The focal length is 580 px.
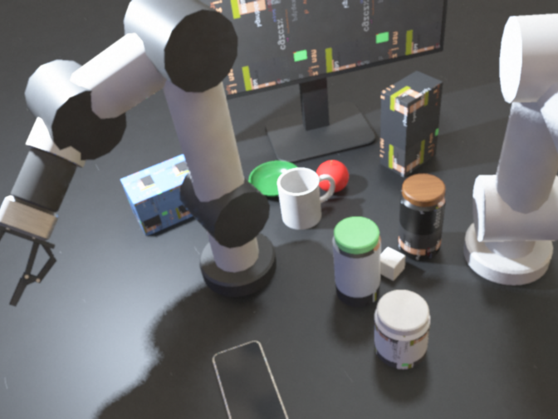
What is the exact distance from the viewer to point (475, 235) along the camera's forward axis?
3.177ft

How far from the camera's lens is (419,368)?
839 mm

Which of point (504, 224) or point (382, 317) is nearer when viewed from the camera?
point (382, 317)

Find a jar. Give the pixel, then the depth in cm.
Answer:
(401, 329), 77.8 cm

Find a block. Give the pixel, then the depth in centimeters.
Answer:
[391, 263], 94.5 centimeters

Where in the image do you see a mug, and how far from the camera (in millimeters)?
(302,204), 1031 millimeters

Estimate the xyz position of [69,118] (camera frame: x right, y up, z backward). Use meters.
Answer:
(-0.266, 0.116, -0.729)

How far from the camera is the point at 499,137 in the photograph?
47.47 inches

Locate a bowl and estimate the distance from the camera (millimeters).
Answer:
(269, 176), 1188 millimeters

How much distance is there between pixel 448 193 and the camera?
1.100 metres

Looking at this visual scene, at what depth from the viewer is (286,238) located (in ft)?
3.480

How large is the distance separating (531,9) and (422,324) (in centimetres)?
119.3

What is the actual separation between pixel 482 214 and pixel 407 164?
267 mm

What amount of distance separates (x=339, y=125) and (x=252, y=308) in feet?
1.693

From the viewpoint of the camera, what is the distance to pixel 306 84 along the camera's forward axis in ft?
3.946

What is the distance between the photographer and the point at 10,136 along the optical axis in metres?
1.417

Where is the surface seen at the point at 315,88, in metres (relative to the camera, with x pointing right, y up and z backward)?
(0.078, 0.255, -1.215)

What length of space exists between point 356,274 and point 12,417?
0.556m

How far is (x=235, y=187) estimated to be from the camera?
0.855m
